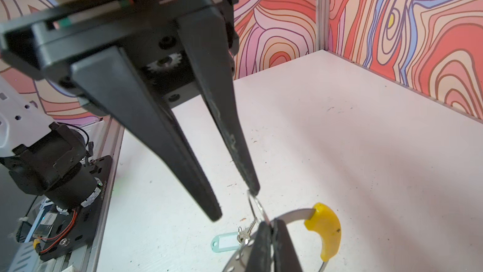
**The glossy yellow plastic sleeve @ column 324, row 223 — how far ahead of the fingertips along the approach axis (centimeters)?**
About 2.8 centimeters.

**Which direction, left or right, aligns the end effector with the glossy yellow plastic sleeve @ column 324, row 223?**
Right.

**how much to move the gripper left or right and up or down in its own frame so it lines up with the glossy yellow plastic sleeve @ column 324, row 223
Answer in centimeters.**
Right 3.8 centimeters, then down 3.3 centimeters.

